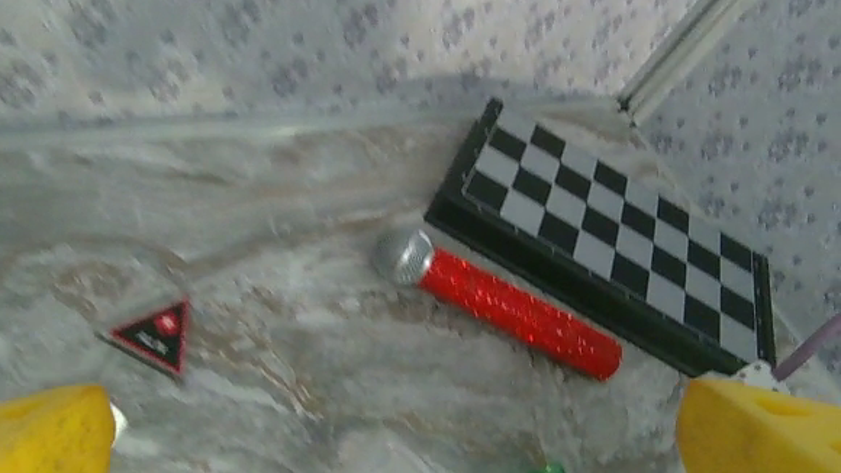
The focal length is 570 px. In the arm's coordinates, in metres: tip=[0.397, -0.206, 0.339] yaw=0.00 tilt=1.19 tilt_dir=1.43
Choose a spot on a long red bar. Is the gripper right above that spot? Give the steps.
Long red bar: pixel (516, 306)
Going straight down, the gripper lands: below the picture
Gap right in the picture ~ 0.208 m
Gap up in the picture ~ 0.214 m
Picture right, in the arm's axes = (cos(yaw), sin(yaw)) = (cos(0.00), sin(0.00)) = (1.000, 0.000)
Picture up, in the arm's axes = (-sin(yaw), cos(yaw)) = (0.000, 1.000)
Move = gap right * picture right + gap up * picture up = 0.208 * (1.000, 0.000) + 0.214 * (0.000, 1.000) = (0.208, 0.214) m
Target = tip + move = (0.397, -0.206) + (0.208, 0.214) = (0.605, 0.008) m
Length of the move = sqrt(0.208**2 + 0.214**2) = 0.298 m
Lined up (within 0.02 m)? 0.298 >= 0.02, so no
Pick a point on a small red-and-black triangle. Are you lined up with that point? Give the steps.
Small red-and-black triangle: pixel (151, 334)
Going straight down, the gripper lands: below the picture
Gap right in the picture ~ -0.070 m
Gap up in the picture ~ 0.156 m
Picture right, in the arm's axes = (cos(yaw), sin(yaw)) = (cos(0.00), sin(0.00)) = (1.000, 0.000)
Picture up, in the arm's axes = (-sin(yaw), cos(yaw)) = (0.000, 1.000)
Move = gap right * picture right + gap up * picture up = -0.070 * (1.000, 0.000) + 0.156 * (0.000, 1.000) = (-0.070, 0.156) m
Target = tip + move = (0.397, -0.206) + (-0.070, 0.156) = (0.327, -0.050) m
Length of the move = sqrt((-0.070)**2 + 0.156**2) = 0.171 m
Lined up (within 0.02 m)? 0.171 >= 0.02, so no
